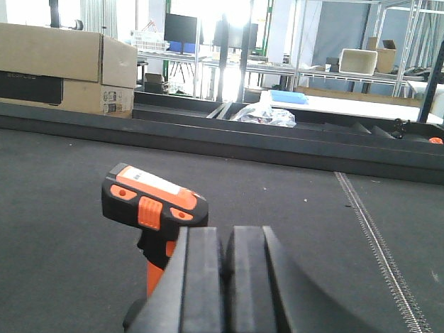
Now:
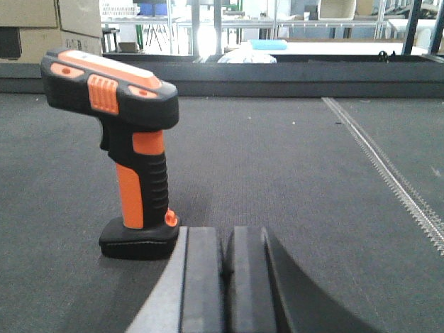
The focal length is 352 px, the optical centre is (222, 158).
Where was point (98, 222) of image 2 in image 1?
[121, 297]
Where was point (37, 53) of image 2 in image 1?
[76, 102]
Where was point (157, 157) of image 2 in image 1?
hidden
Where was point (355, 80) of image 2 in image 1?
[367, 160]
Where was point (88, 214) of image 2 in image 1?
[112, 286]
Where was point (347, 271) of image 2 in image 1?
out of view
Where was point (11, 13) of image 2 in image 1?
[58, 64]
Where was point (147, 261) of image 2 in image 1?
out of view
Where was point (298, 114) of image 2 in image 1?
[310, 190]
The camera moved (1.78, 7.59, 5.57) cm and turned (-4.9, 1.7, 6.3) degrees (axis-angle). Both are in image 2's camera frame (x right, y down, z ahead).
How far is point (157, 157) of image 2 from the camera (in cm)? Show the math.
Same point in image 1: hidden, so can't triangulate
Depth ~ 30.7 cm
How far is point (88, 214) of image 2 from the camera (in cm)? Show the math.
Same point in image 1: (112, 286)
Lens distortion: small
Without the rotation = (112, 286) rotated by (4.9, -1.7, -6.3) degrees = (117, 265)
Disparity in y = 265 - 214 = 51 px
Pixels from centre = 265 - 158 = 107 px
Depth = (focal length * move down - pixels from centre * move ahead) / disparity = (352 * 7.59 - 107 * 5.57) / 51 = (2671.68 - 595.99) / 51 = 2075.69 / 51 = 40.7 cm
